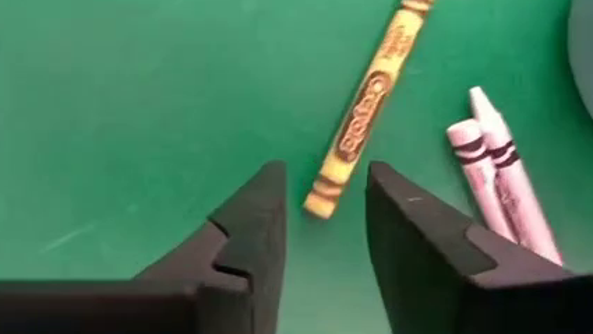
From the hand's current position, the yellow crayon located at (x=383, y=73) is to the right.
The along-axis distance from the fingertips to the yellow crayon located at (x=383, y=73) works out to 3.7 cm.
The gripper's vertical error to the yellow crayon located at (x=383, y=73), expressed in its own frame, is 1.8 cm up.
